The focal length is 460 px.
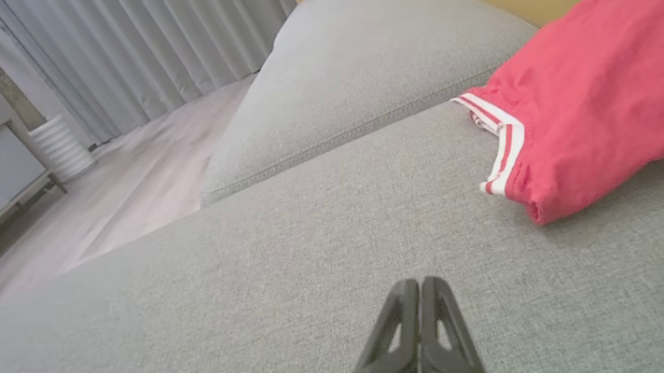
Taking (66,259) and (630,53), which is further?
(66,259)

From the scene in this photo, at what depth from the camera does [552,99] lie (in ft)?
0.820

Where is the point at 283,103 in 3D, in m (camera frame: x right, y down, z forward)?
(-0.070, -0.125, 0.755)

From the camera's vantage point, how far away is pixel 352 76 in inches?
27.64

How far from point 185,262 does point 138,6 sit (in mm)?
3761

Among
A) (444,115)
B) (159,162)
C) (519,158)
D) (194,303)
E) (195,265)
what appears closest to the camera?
(519,158)

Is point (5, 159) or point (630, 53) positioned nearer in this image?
point (630, 53)

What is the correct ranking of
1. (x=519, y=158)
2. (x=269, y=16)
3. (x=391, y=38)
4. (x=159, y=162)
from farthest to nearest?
1. (x=269, y=16)
2. (x=159, y=162)
3. (x=391, y=38)
4. (x=519, y=158)

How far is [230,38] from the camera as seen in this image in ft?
12.364

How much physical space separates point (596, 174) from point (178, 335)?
240mm

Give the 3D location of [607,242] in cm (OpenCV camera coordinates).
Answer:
(12.1, 2.4, 18.5)

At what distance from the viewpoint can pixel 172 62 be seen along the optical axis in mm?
3849

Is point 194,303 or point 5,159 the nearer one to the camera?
point 194,303

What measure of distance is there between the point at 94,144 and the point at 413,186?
426.8cm

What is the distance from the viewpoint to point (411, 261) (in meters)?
0.233

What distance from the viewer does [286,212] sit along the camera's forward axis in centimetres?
35.1

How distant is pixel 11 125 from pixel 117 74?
1064 millimetres

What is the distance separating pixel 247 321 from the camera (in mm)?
253

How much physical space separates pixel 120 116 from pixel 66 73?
0.437 metres

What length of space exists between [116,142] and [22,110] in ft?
2.225

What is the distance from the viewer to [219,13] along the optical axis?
368.8 cm

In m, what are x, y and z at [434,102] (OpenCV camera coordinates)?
(0.131, -0.108, 0.598)

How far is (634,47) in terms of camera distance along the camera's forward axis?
23.4 centimetres
